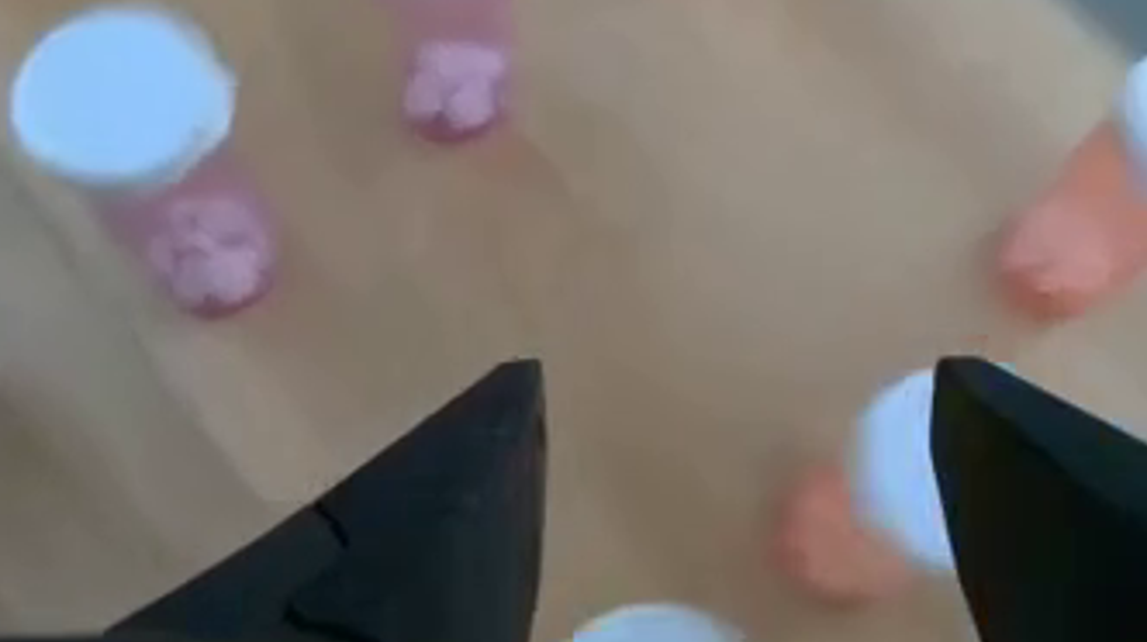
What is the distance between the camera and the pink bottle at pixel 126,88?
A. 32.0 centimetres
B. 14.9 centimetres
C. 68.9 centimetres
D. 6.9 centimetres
B
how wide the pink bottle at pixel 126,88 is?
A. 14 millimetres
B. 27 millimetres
B
